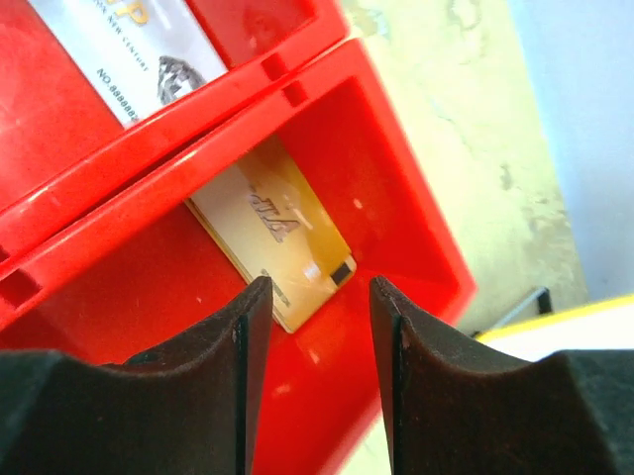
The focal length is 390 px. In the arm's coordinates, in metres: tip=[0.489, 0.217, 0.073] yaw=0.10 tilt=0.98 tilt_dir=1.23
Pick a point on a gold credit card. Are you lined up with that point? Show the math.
Gold credit card: at (261, 210)
Spot straight below the gripper: (262, 270)
Offset right in the picture ~ 0.000 m
Offset up in the picture ~ 0.030 m
Picture right, in the arm's axes = (cos(yaw), sin(yaw)) = (cos(0.10), sin(0.10)) = (0.995, 0.100)
Picture up, in the arm's axes = (-sin(yaw), cos(yaw)) = (-0.100, 0.995)
Move = offset right * picture right + offset up * picture up = 0.000 * (0.995, 0.100) + 0.030 * (-0.100, 0.995) = (-0.003, 0.030) m
Target = tip + move = (0.489, 0.217) + (-0.003, 0.030) = (0.486, 0.247) m
Distance to move = sqrt((-0.003)**2 + 0.030**2) = 0.030 m
Lined up (within 0.02 m)? 0.030 >= 0.02, so no
